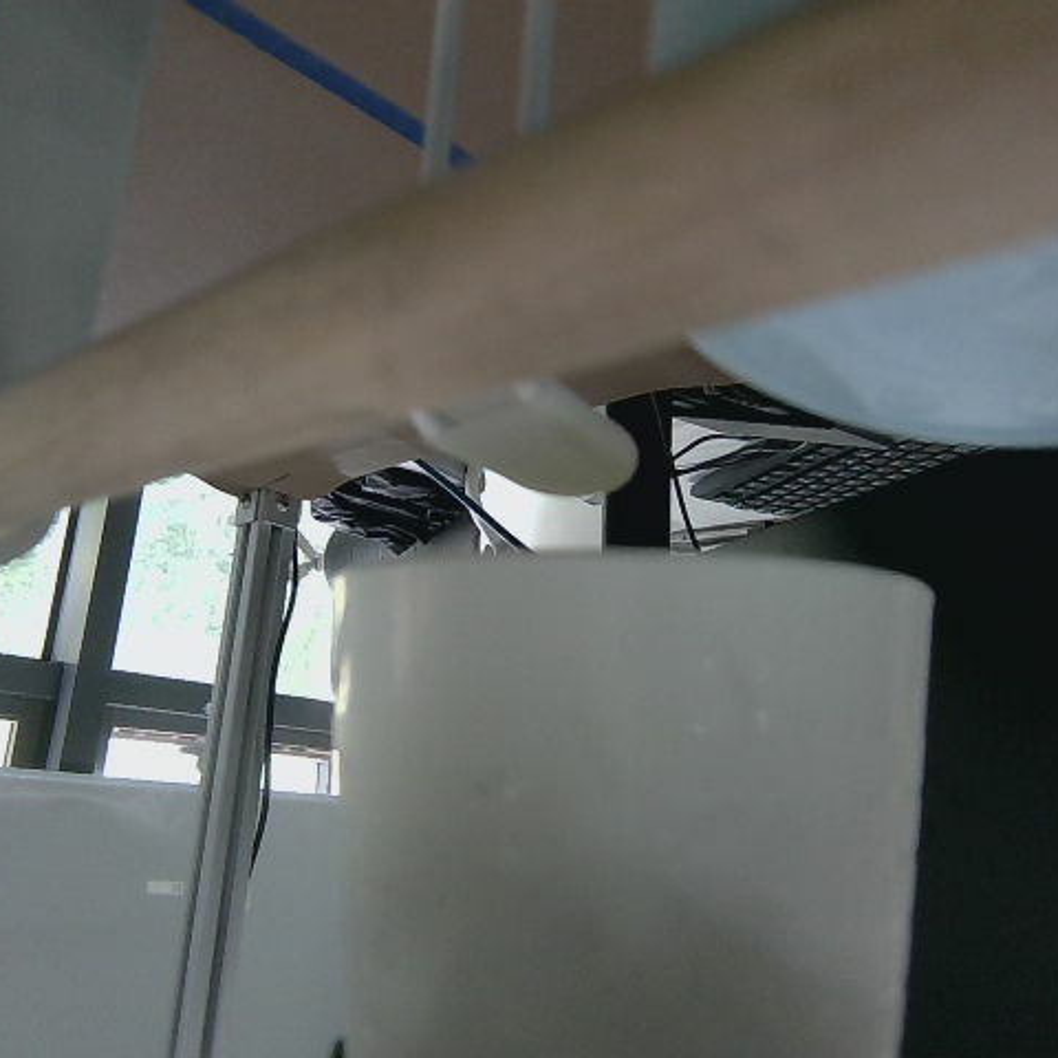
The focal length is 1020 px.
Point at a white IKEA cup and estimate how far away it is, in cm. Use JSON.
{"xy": [633, 770], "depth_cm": 8.4}
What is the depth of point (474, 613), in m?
0.087
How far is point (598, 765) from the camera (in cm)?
8.4
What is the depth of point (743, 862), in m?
0.086
